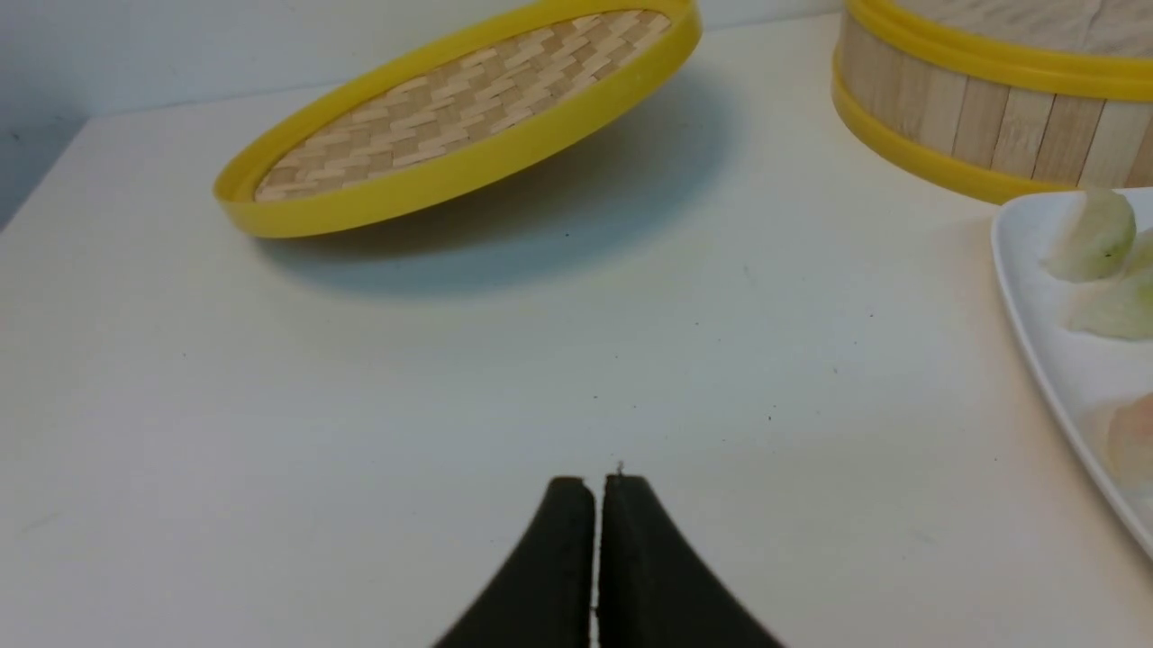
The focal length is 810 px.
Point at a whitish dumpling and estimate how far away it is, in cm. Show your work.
Pixel: (1086, 259)
Edges: (1074, 281), (1122, 196)
Size in the image = √((1122 − 1074)² + (281 − 196)²) = 98 px
Actual size ≈ 3.9 cm
Distance = focal length × actual size / size in the image = 810 × 3.9 / 98 = 32.2 cm
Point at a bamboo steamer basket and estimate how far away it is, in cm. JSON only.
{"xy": [994, 88], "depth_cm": 34.2}
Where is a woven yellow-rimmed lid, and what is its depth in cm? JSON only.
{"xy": [478, 104], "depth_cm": 43.0}
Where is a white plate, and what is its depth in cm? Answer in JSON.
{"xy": [1091, 370], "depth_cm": 28.7}
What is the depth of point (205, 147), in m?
0.495
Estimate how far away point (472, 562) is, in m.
0.261
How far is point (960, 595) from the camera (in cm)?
23.7
